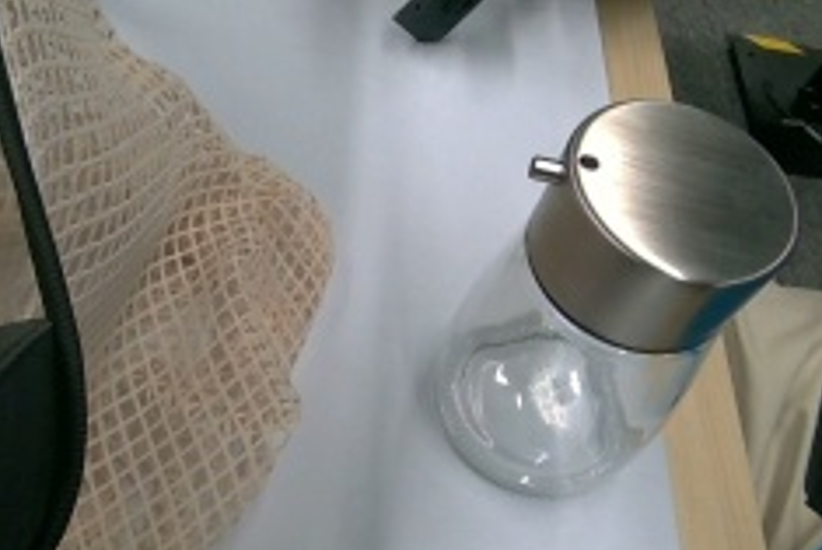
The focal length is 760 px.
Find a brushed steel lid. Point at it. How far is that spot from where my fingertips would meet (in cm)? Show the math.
Where the fingertips would meet: pixel (435, 359), depth ≈ 11.4 cm
Brushed steel lid: pixel (662, 229), depth ≈ 15.0 cm
Ahead = object depth - fingertip depth = 15.0 - 11.4 = 3.6 cm
Right of the fingertips ≈ 4.8 cm
Down from the fingertips ≈ -2.3 cm
Straight-line distance = √(ahead² + right² + down²) = √(3.6² + 4.8² + (-2.3)²) = 6.4 cm
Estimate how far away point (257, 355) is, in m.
0.233
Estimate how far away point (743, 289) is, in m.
0.148
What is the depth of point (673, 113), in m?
0.168
